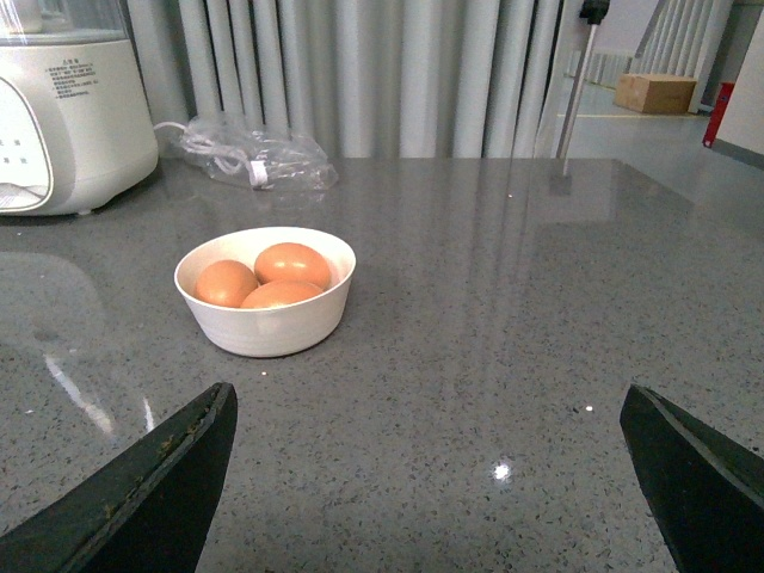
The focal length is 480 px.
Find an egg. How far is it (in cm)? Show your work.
Pixel: (227, 281)
Opposite edges: (200, 274), (250, 291)
Size in pixels = sqrt((250 - 200)^2 + (291 - 274)^2) = 53 px
True size: about 3.7 cm
Depth = focal length * true size / size in pixels = 480 * 3.7 / 53 = 33.5 cm
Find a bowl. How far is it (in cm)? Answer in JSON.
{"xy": [260, 333], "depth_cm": 28.9}
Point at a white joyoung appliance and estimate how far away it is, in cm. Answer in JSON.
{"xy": [78, 142], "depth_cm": 47.1}
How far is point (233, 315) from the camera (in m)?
0.28
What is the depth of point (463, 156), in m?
0.76
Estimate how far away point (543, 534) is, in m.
0.21
